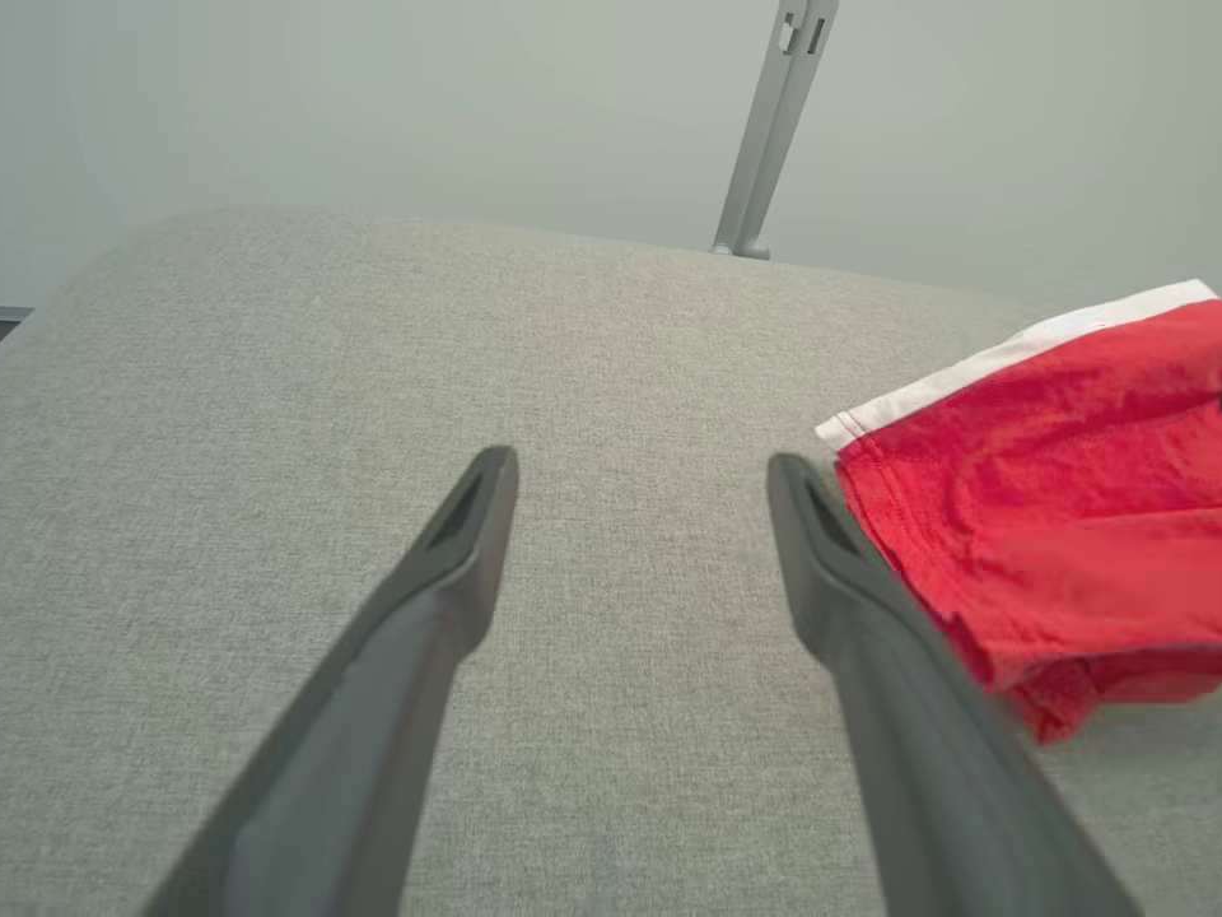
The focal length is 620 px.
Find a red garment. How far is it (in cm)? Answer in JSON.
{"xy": [1139, 543], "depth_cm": 20.7}
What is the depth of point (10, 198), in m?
0.619
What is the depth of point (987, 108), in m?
0.694
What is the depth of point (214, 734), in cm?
18.5
